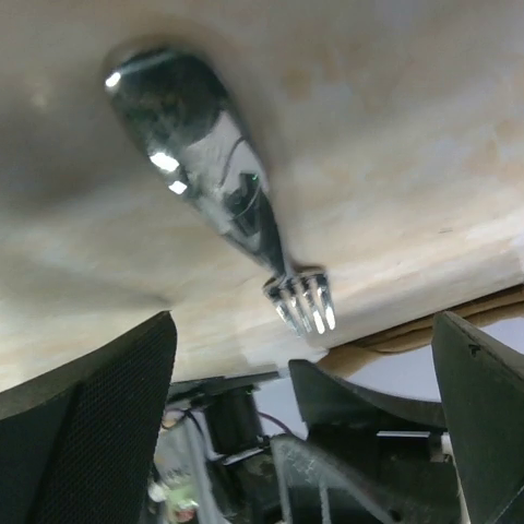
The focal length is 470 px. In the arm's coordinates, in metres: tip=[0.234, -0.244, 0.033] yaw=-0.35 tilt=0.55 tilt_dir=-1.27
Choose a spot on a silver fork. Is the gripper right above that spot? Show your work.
Silver fork: at (168, 93)
Where the gripper would land: (282, 267)
Error right in the image ~ -0.009 m
Error up in the image ~ 0.099 m
Image right, in the arm's axes = (cos(yaw), sin(yaw)) = (cos(-0.35), sin(-0.35)) = (0.939, -0.343)
Image up, in the arm's axes = (-sin(yaw), cos(yaw)) = (0.343, 0.939)
Move = error right * image right + error up * image up = -0.009 * (0.939, -0.343) + 0.099 * (0.343, 0.939) = (0.026, 0.096) m
Target = tip + move = (0.234, -0.244) + (0.026, 0.096) = (0.260, -0.148) m
Length of the move = sqrt(0.026**2 + 0.096**2) = 0.099 m
Lined up (within 0.02 m)? 0.099 >= 0.02, so no
